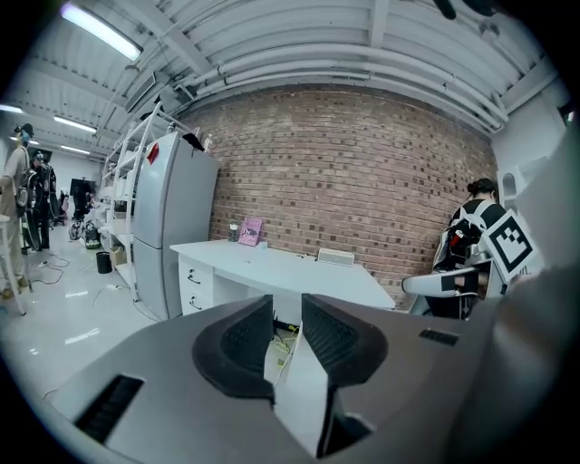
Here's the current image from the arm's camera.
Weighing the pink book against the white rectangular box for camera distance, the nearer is the white rectangular box.
